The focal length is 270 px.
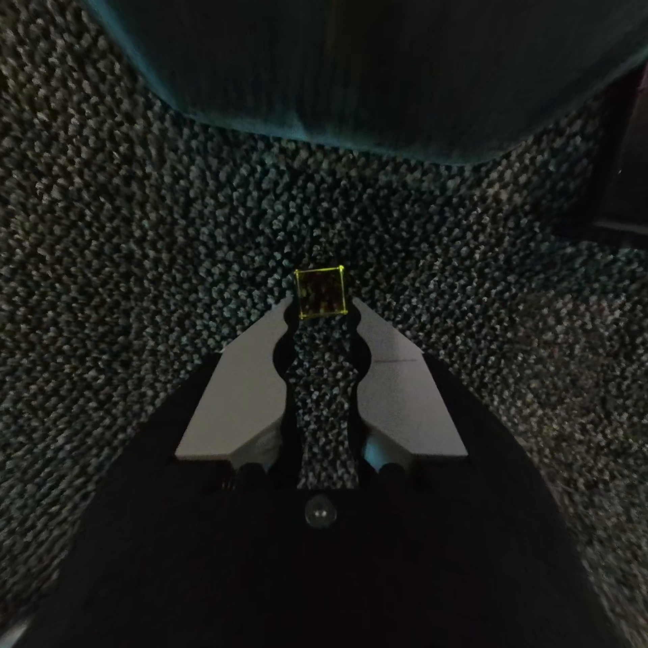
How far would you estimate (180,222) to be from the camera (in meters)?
0.151

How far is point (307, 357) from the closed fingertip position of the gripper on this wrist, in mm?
38

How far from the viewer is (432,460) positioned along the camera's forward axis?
2.47 inches

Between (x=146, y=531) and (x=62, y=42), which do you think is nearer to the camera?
(x=146, y=531)

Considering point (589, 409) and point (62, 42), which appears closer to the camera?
point (62, 42)

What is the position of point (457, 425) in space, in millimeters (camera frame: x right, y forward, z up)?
(35, 70, -26)

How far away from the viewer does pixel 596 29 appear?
71mm

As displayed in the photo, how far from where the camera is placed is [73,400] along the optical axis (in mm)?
166

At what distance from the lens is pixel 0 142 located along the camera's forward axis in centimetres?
14.0

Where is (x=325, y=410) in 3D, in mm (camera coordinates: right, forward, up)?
(1, 173, -55)

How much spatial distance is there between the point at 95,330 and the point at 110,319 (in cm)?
1.2

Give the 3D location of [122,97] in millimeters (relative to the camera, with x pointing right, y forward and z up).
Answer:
(-103, 139, 116)

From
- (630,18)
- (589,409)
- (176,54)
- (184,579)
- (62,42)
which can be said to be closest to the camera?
(184,579)

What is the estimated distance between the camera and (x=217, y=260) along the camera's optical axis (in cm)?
15.5

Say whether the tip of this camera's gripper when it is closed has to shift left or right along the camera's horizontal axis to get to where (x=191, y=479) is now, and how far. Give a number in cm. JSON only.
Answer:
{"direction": "left", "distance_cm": 2.8}

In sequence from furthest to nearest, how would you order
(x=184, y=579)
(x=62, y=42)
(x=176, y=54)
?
(x=62, y=42)
(x=176, y=54)
(x=184, y=579)

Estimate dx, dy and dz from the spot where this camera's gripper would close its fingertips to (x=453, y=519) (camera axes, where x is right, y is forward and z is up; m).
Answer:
(0.024, -0.104, -0.049)

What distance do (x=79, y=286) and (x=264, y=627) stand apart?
18.6 cm

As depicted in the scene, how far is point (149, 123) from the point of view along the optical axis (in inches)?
5.58

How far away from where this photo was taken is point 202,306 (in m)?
0.159

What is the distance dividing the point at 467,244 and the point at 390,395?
0.122 metres

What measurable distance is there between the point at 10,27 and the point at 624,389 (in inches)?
15.69

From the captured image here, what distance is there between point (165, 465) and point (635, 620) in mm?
377

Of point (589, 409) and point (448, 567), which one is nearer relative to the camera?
point (448, 567)

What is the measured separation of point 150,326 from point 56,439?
96 mm

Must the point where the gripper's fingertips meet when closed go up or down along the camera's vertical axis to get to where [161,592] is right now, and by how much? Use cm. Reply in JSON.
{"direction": "down", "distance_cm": 5.4}

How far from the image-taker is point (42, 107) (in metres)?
0.138
